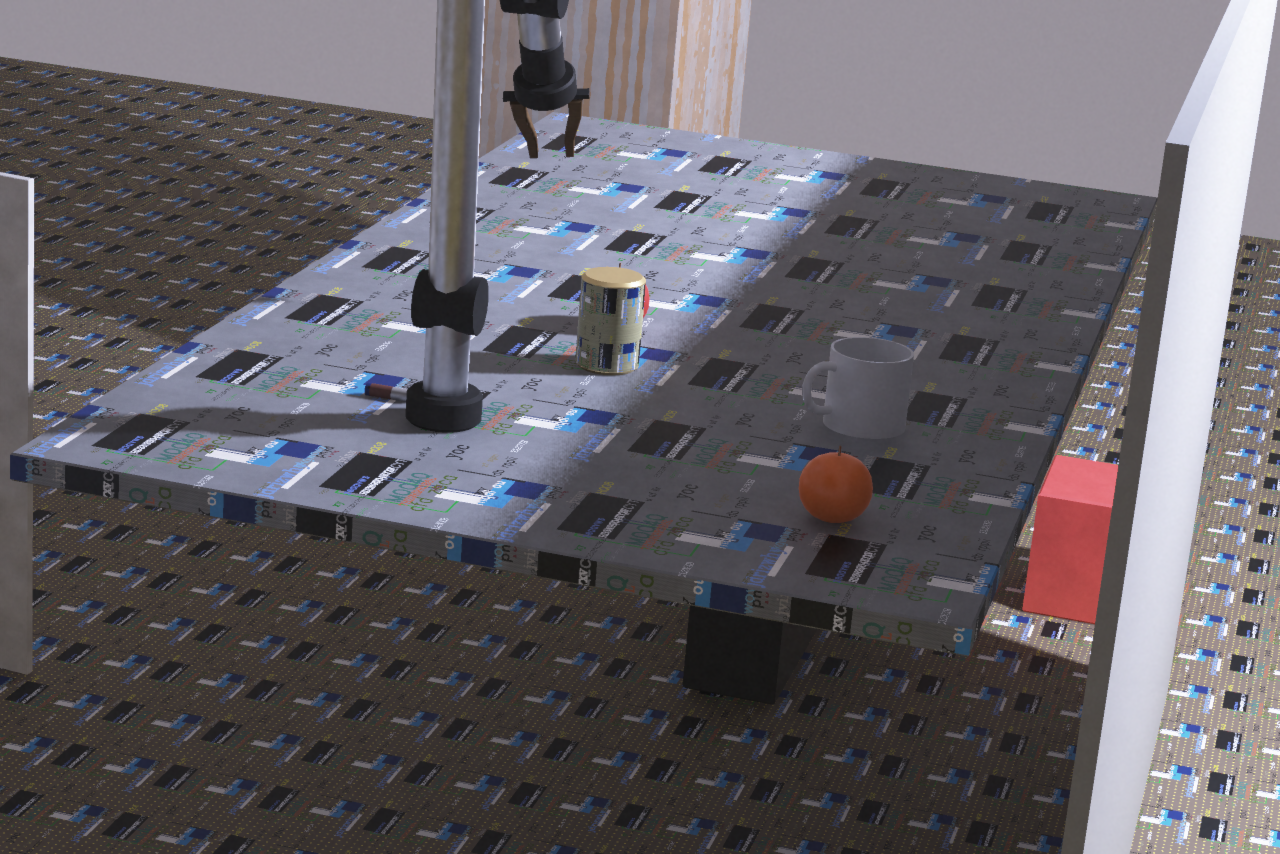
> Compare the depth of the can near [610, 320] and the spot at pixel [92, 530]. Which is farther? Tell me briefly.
The spot at pixel [92, 530], I'd say.
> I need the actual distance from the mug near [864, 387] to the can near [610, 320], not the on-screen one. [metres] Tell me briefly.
About 0.32 meters.
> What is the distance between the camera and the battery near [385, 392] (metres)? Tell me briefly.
2.91 meters or so.
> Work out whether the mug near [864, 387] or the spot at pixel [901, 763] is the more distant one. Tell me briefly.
The spot at pixel [901, 763] is further away.
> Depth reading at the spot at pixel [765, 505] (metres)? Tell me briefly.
The spot at pixel [765, 505] sits about 2.70 meters away.
